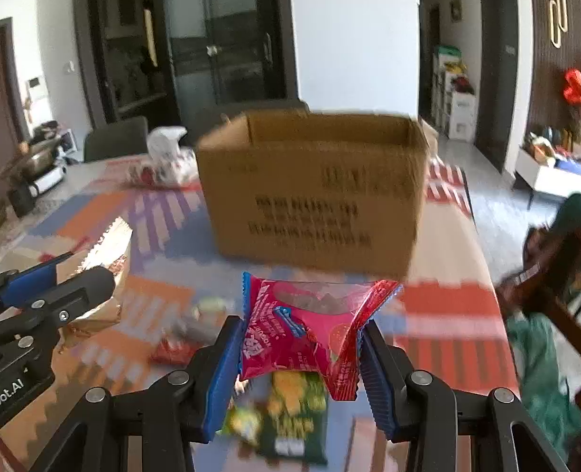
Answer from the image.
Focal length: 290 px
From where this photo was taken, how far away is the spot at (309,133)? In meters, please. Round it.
Close to 0.4 metres.
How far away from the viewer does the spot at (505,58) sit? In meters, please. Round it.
The camera is 1.9 metres from the spot at (505,58).
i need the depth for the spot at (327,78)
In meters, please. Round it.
I'd estimate 1.3 metres.
